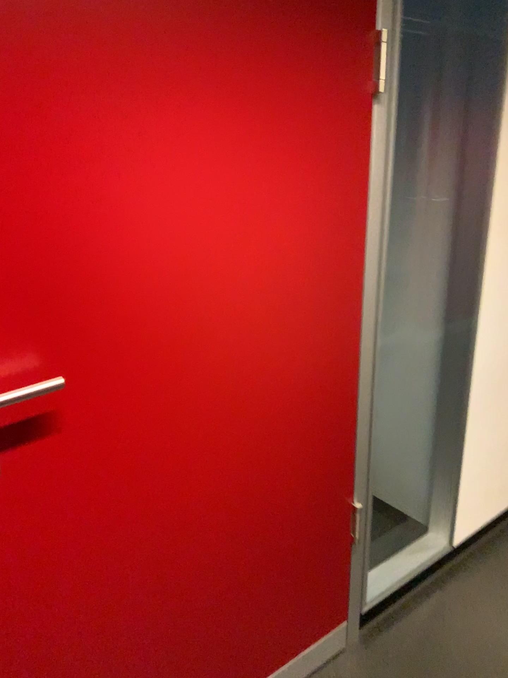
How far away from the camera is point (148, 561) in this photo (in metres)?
1.13

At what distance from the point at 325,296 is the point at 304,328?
0.29ft

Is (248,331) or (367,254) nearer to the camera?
(248,331)

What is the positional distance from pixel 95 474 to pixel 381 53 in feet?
3.37

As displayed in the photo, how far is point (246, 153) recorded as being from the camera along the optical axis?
1.04 metres

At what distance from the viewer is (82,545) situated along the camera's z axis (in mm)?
1022

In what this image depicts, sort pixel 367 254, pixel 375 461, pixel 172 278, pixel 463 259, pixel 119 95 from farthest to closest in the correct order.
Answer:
1. pixel 375 461
2. pixel 463 259
3. pixel 367 254
4. pixel 172 278
5. pixel 119 95

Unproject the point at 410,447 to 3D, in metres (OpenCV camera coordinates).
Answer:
(0.57, 0.42, 2.07)

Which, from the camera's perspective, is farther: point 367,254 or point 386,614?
point 386,614

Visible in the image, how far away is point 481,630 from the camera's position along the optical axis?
172 cm

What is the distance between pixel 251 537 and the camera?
1.30 metres

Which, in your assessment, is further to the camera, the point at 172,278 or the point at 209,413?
the point at 209,413

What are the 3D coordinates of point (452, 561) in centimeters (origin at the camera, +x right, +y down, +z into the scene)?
(70, 81, 198)

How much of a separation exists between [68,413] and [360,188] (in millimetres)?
773

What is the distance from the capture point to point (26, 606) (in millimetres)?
979

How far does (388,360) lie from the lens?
2.08m

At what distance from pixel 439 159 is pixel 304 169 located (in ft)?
2.58

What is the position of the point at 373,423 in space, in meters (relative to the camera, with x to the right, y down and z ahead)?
(0.46, 0.35, 2.16)

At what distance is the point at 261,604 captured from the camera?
54.4 inches

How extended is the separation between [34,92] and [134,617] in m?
0.97

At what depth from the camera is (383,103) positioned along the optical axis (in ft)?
4.05

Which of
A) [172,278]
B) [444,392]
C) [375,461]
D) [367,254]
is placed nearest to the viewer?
[172,278]

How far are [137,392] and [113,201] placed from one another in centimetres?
34
